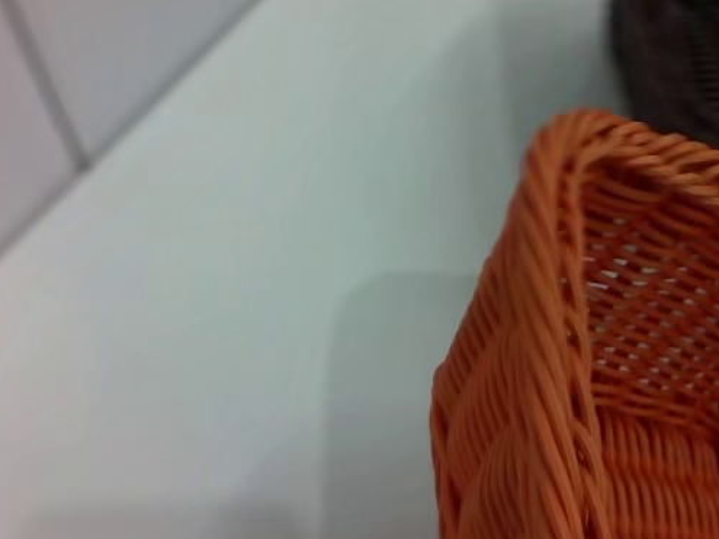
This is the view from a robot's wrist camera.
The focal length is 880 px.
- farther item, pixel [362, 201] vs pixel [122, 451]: Pixel [362, 201].
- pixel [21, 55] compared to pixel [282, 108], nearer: Pixel [21, 55].
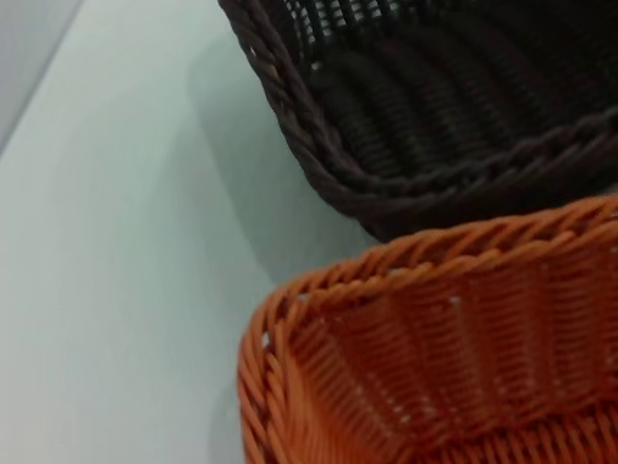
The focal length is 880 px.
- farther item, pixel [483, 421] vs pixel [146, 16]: Pixel [146, 16].
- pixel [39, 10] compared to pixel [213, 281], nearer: Pixel [213, 281].
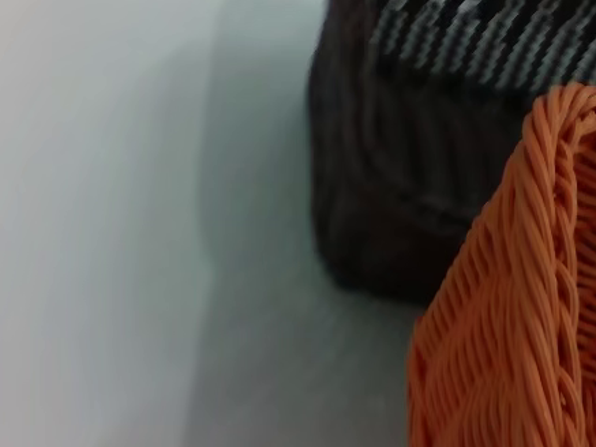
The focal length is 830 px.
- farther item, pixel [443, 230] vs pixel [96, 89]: Pixel [96, 89].
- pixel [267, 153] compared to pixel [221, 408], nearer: Pixel [221, 408].
